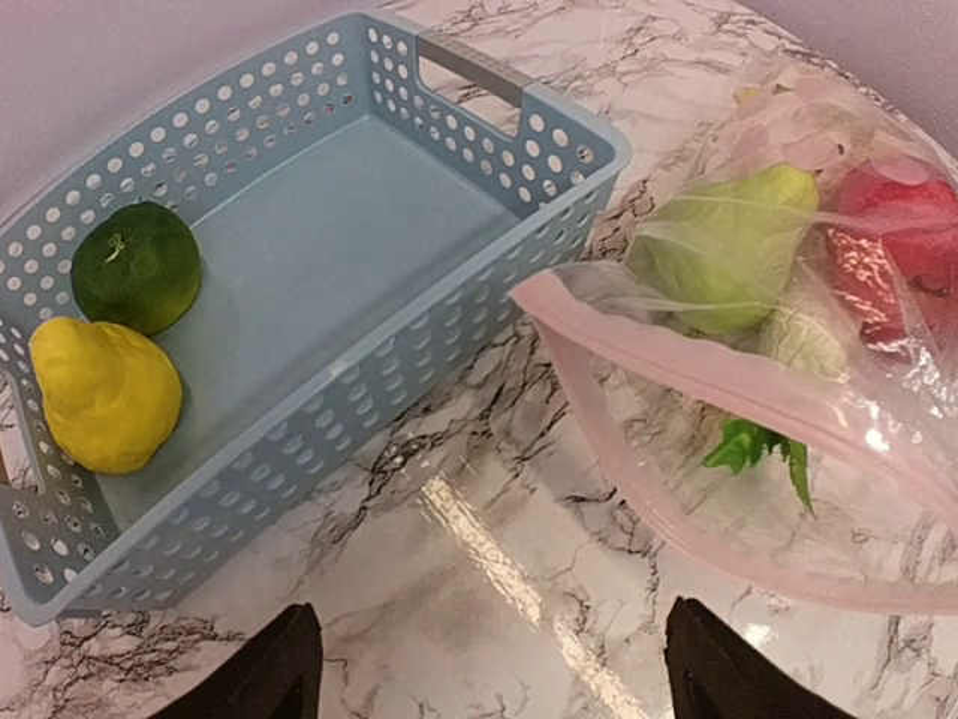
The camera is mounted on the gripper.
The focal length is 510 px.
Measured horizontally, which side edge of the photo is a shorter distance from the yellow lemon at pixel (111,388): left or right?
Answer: left
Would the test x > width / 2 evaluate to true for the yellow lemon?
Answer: no
